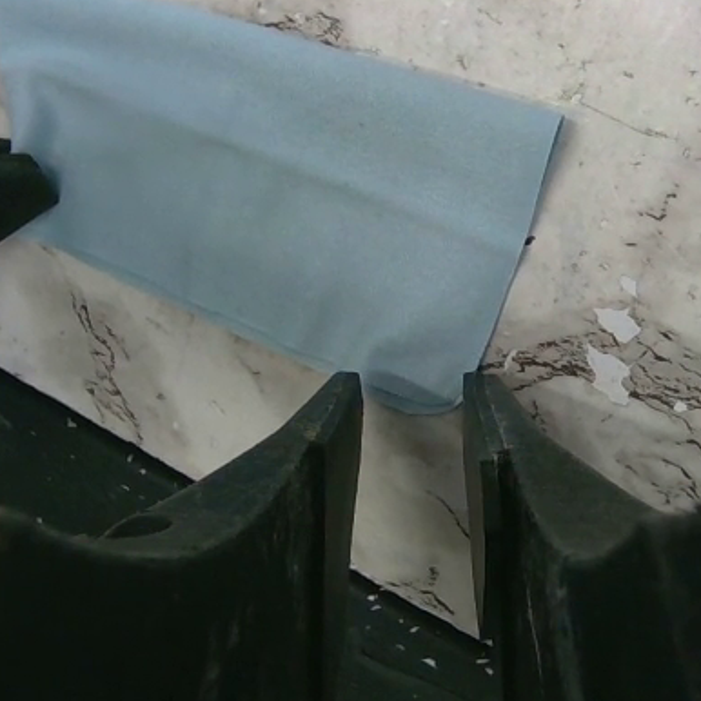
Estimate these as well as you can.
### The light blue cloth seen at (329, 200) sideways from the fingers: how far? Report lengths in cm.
left 1.7 cm

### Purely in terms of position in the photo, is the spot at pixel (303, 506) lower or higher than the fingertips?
lower

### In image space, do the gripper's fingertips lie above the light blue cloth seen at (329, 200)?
no

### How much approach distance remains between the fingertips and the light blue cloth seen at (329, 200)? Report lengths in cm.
3.3 cm

